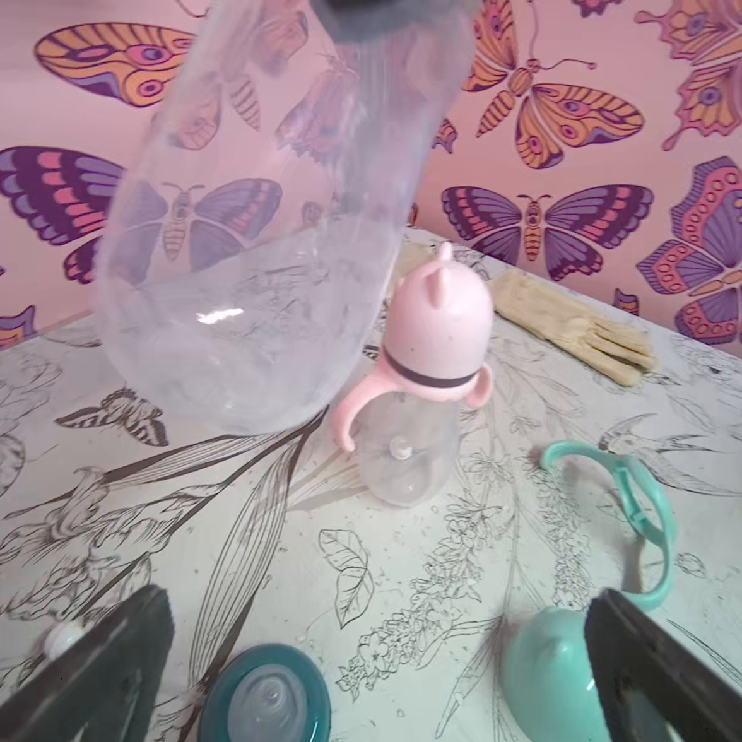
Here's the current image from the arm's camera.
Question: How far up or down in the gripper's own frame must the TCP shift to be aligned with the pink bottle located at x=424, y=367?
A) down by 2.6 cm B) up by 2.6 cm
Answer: A

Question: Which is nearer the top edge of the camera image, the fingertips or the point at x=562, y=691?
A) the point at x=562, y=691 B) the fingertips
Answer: B

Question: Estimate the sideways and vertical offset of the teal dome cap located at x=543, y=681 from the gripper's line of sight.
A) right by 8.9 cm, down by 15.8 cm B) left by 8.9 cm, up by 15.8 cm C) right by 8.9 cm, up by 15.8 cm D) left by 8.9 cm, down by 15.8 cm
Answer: A

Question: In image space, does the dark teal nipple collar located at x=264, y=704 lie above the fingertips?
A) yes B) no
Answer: B

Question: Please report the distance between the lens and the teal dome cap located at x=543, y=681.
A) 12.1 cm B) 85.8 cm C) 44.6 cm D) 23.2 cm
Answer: D

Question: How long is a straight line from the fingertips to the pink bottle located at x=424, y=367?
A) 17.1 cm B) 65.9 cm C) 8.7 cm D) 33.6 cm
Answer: A

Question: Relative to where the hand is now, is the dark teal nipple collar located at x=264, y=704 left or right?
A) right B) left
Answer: B

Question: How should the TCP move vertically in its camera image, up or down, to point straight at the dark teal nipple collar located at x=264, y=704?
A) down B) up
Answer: A

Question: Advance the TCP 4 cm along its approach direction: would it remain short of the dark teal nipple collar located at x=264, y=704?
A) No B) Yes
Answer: B

